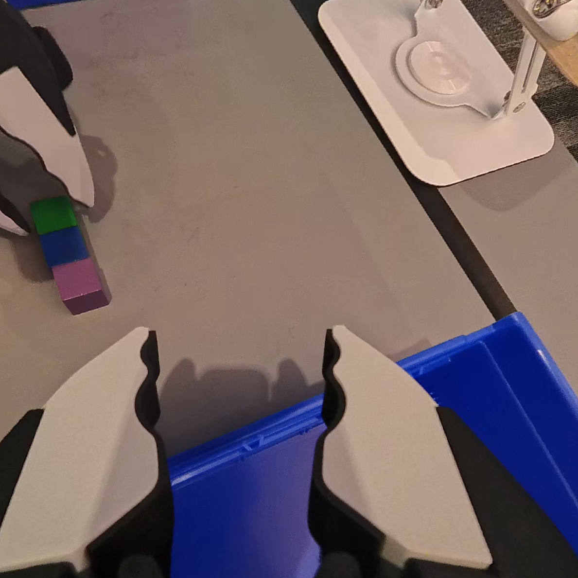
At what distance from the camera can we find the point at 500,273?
353 mm

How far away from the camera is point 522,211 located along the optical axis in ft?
1.275

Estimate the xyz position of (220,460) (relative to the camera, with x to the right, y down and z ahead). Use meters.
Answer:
(-0.033, 0.080, 0.168)

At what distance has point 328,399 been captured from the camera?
0.334 ft

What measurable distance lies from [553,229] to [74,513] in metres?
0.431

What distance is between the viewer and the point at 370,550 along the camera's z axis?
0.061 meters

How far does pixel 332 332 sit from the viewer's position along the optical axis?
0.124m

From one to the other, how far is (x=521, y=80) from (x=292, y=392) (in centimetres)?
30.6

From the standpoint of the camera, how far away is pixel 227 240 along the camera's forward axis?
30.5 cm

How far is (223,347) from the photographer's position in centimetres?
26.8

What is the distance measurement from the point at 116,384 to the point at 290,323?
0.659 ft

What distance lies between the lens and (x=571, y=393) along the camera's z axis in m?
0.195

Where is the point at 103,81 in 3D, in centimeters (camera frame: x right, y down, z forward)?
(-15.8, -16.8, 34.2)

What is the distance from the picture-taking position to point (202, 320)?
0.273 meters

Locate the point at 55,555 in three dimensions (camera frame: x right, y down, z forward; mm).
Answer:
(-37, 42, 52)
